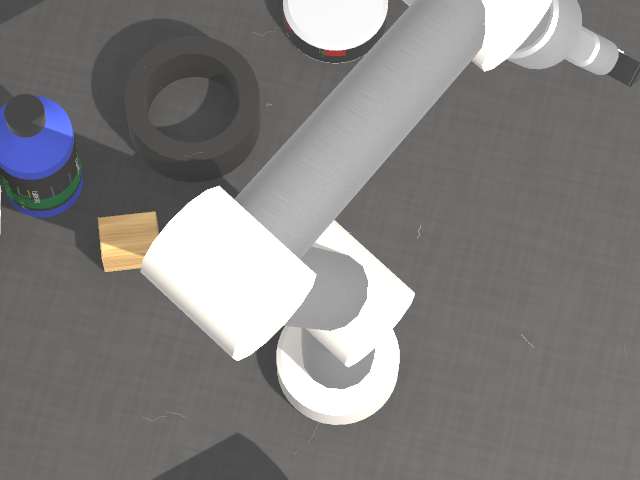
The distance between the lens and the block @ (126, 239) is 2.00 m.
From the camera's viewpoint, the farther of the bottle @ (38, 156) and pixel (239, 290) is the bottle @ (38, 156).
The estimated distance from the block @ (126, 239) to pixel (239, 290) is 0.50 m.
